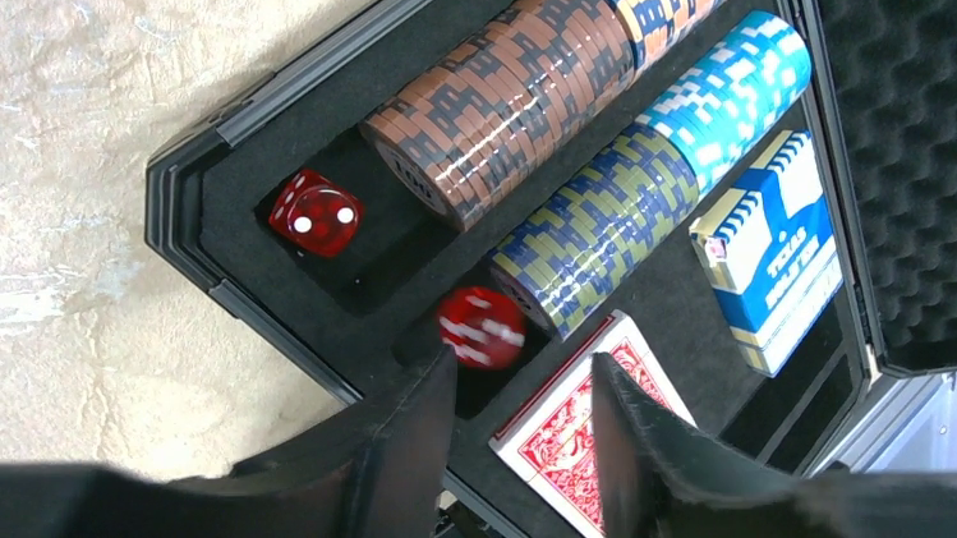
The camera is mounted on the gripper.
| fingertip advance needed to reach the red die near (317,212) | 2.3 cm |
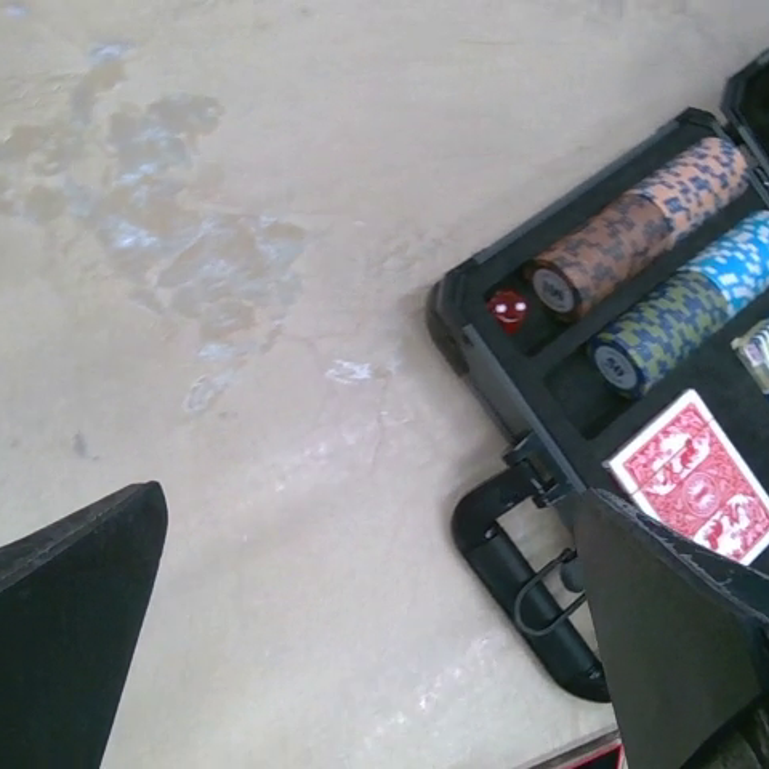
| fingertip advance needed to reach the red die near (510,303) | 18.8 cm |
